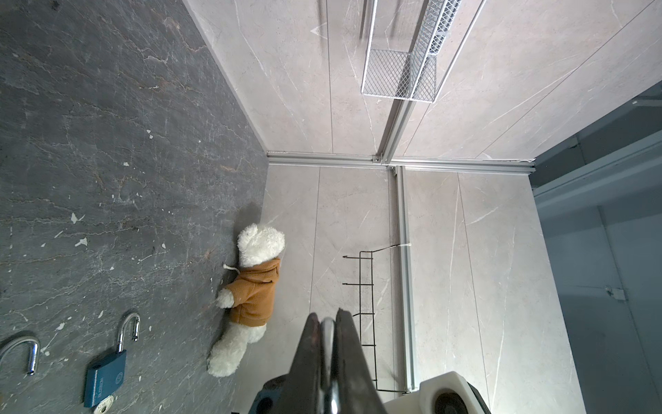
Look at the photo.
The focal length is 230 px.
the spot at pixel (420, 255) to the dark blue padlock at (105, 373) dist - 29 inches
the spot at pixel (69, 161) distance to camera - 9 inches
the dark blue padlock at (105, 373) depth - 10 inches
point-to-point distance the spot at pixel (504, 314)–the spot at pixel (170, 213) - 35 inches
the spot at pixel (420, 255) camera range - 30 inches
the spot at pixel (69, 161) to the spot at pixel (201, 280) straight line - 11 inches
the spot at pixel (276, 271) range from camera - 24 inches
sensor-to-spot at pixel (398, 357) distance - 26 inches
